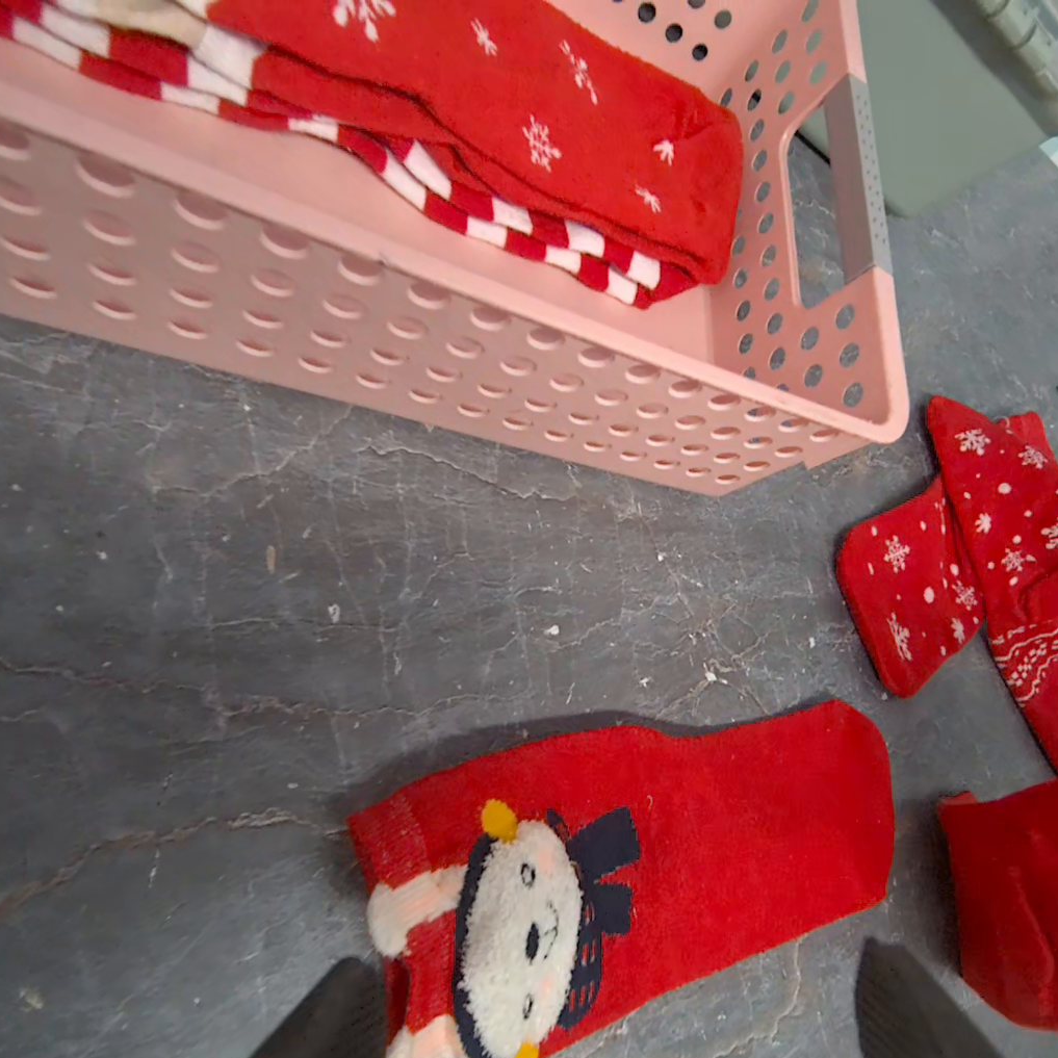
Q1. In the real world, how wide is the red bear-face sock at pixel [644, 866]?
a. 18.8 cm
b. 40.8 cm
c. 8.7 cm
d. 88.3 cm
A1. c.

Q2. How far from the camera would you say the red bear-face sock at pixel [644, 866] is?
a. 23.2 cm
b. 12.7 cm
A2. a.

